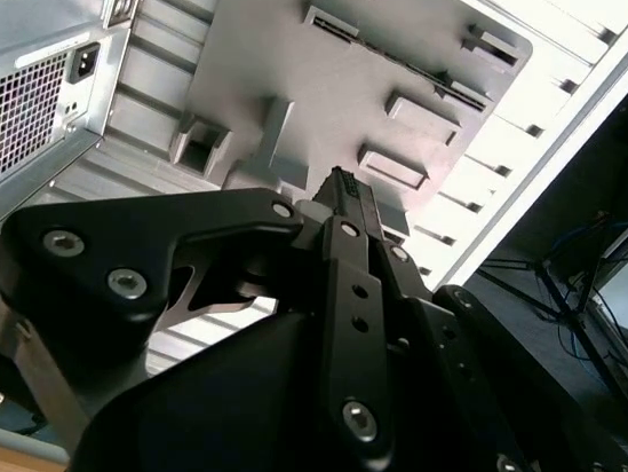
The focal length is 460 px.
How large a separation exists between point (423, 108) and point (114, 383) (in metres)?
0.311

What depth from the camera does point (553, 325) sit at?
1.519 m

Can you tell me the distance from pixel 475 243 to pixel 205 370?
1.278 feet

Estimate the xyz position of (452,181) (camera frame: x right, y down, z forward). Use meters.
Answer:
(0.118, -0.047, 0.388)

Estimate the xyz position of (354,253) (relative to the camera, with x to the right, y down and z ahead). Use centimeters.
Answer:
(1.0, 0.4, 11.4)

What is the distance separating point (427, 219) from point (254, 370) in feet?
1.160

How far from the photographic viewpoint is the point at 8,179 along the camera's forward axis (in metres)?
0.273

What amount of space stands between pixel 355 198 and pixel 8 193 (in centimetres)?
23.0

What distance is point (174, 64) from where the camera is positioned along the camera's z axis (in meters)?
0.343

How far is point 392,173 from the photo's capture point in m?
0.368

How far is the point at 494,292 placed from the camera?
4.758 ft

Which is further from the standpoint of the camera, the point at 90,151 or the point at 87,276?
the point at 90,151

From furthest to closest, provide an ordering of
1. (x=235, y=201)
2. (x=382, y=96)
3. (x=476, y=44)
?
(x=382, y=96), (x=476, y=44), (x=235, y=201)

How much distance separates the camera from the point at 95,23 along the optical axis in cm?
26.2

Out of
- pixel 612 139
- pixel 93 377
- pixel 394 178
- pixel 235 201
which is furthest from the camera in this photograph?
pixel 612 139

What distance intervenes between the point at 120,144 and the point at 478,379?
36.8 cm

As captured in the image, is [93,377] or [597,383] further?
[597,383]

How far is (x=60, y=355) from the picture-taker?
72 mm

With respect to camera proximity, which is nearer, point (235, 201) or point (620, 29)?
point (235, 201)

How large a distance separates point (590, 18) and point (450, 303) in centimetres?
30.5

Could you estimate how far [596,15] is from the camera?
0.313 metres

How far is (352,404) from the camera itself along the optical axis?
0.069 meters

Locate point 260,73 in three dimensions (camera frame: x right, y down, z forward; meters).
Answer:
(-0.041, -0.122, 0.339)
